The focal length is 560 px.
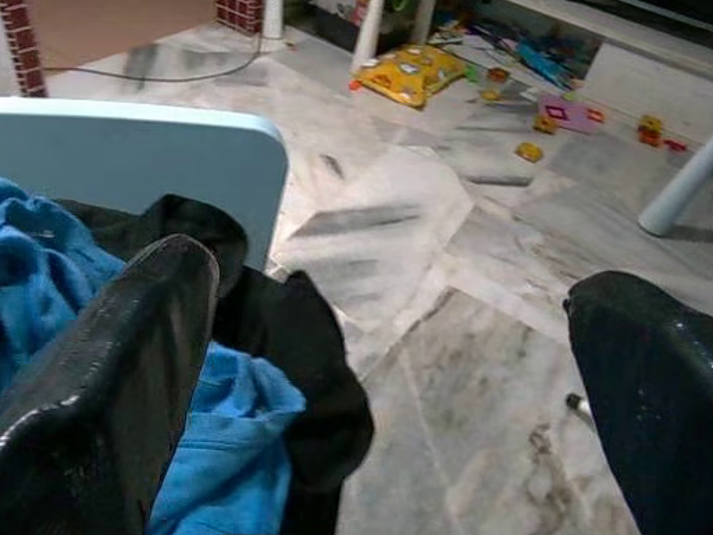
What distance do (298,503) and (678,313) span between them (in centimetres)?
22.9

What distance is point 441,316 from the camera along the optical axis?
44.19 inches

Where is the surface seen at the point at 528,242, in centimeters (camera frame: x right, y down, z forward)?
(40.7, -5.8, 132.9)

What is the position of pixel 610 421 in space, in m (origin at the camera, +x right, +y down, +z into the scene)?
(0.040, 0.024, 0.088)

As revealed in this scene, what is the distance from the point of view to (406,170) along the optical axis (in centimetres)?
143.9

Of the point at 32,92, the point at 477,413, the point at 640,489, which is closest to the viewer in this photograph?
the point at 640,489

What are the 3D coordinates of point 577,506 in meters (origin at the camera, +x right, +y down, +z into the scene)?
(0.354, 0.384, 0.899)

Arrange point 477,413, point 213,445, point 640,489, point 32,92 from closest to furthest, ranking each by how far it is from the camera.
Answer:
point 640,489
point 213,445
point 477,413
point 32,92

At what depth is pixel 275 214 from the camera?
0.479m

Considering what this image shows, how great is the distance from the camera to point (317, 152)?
1416mm

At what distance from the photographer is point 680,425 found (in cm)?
7.1

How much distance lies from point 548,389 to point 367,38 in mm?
1120

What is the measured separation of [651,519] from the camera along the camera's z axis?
78 mm

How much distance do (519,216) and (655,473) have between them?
4.510 ft

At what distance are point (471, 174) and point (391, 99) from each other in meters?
0.370

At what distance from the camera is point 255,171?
17.76 inches

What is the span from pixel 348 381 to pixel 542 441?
0.754 m

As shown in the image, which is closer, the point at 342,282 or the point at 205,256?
the point at 205,256

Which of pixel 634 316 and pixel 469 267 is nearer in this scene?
pixel 634 316

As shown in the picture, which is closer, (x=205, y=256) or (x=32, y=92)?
(x=205, y=256)

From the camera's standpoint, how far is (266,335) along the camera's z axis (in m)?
0.330

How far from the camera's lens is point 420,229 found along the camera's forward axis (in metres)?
1.289

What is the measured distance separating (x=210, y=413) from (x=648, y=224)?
1.450 metres
